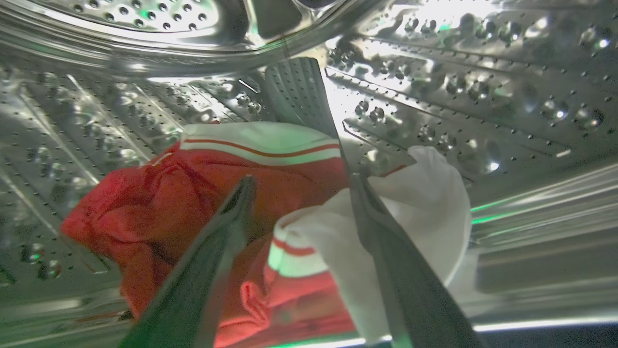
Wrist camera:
From the viewpoint of this photo, the spot at column 278, row 23 is 28.5 cm away.
The camera is separated from the spot at column 262, row 15 by 27.4 cm.
The estimated depth of the spot at column 286, row 30 from the camera is 29.3 cm.
